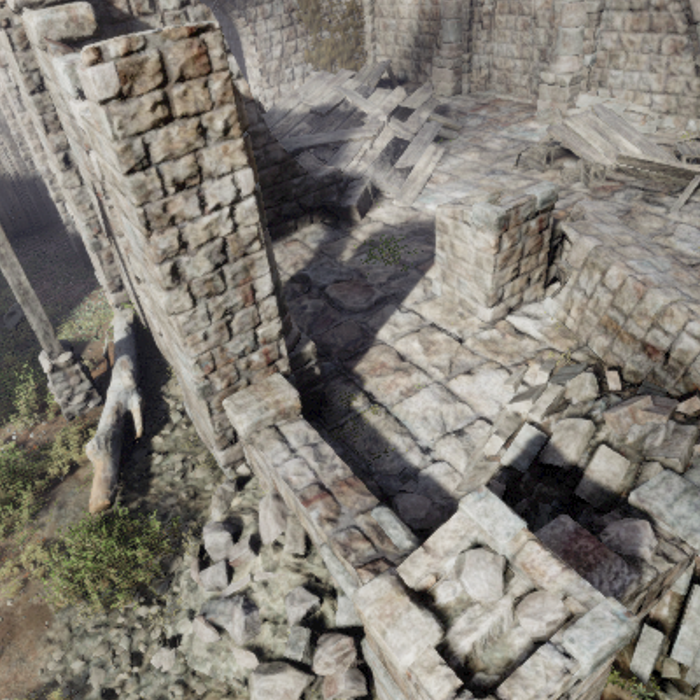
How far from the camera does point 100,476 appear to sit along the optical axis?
773cm

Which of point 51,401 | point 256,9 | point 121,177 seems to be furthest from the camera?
point 256,9

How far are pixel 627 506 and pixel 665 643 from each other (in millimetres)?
1243

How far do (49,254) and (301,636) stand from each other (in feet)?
50.2

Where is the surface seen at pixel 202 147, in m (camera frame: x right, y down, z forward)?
(-1.51, -2.05, 5.44)

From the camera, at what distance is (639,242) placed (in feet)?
29.8

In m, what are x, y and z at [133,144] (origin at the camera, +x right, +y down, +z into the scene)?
(-2.06, -1.96, 5.04)

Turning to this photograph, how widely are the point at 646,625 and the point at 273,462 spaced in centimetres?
400

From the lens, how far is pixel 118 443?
8.39 metres

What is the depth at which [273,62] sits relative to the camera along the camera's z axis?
2108 cm

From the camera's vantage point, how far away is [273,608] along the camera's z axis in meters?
6.14

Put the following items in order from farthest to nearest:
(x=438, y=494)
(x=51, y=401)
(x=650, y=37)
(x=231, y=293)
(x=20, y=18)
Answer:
1. (x=650, y=37)
2. (x=51, y=401)
3. (x=20, y=18)
4. (x=438, y=494)
5. (x=231, y=293)

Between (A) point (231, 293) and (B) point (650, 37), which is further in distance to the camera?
(B) point (650, 37)

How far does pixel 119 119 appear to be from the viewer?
191 inches

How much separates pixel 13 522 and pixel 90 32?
727cm

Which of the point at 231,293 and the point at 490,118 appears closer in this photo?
the point at 231,293

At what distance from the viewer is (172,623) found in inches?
250

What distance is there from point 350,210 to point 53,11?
24.6ft

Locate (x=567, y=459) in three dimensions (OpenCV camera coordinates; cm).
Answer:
(247, 125, 686)

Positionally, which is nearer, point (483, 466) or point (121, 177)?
point (121, 177)

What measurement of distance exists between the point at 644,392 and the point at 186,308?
597 cm

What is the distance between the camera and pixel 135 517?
769 cm

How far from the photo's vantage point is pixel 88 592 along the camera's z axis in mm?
6676
